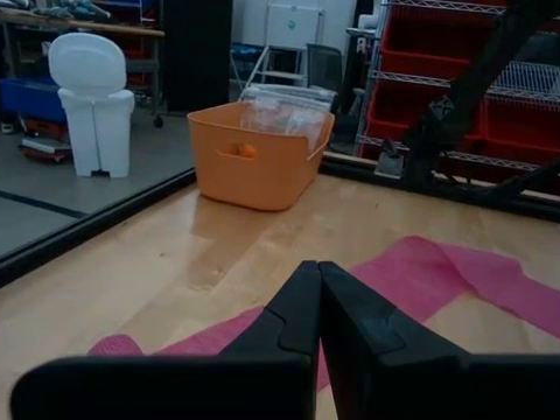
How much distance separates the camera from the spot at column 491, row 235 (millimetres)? 574 mm.
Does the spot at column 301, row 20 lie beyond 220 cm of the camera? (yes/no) Yes.
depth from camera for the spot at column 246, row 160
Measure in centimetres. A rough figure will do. 52 cm.
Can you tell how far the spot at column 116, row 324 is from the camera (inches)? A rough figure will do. 12 in.
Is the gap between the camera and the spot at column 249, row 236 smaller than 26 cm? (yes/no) No.
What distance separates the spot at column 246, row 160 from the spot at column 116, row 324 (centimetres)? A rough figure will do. 28 cm.
